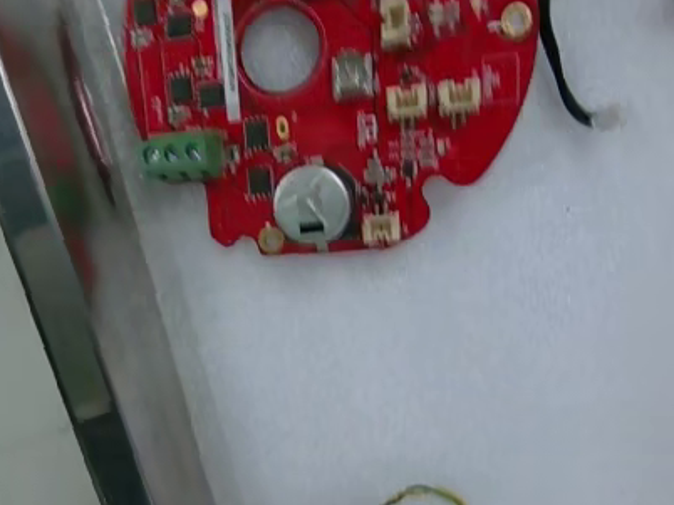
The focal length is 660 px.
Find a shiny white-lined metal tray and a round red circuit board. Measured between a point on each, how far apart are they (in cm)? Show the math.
Shiny white-lined metal tray: at (37, 230), depth ≈ 13.8 cm
Round red circuit board: at (331, 29), depth ≈ 14.3 cm
Gap in the image plane ≈ 7.6 cm
Depth gap = 14.3 - 13.8 = 0.5 cm
Distance = sqrt(gap in the image plane^2 + depth gap^2) = sqrt(7.6^2 + 0.5^2) = 7.6 cm
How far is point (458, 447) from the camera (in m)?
0.173
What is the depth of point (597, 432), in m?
0.172
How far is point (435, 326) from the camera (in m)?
0.167
